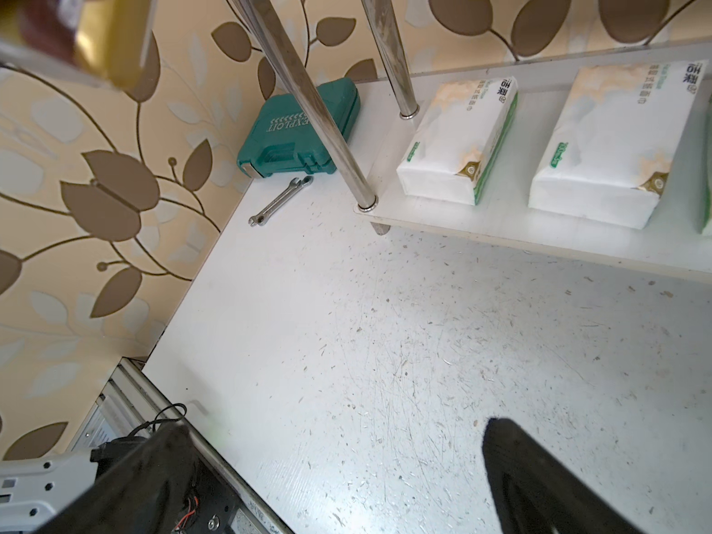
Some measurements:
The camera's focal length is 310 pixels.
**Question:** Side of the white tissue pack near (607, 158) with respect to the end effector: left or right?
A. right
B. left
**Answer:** A.

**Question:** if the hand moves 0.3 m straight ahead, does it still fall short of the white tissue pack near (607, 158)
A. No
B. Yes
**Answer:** A.

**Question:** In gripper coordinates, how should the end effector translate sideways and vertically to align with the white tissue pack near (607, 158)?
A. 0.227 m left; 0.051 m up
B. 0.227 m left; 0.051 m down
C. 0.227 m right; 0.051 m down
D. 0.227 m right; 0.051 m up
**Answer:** D.

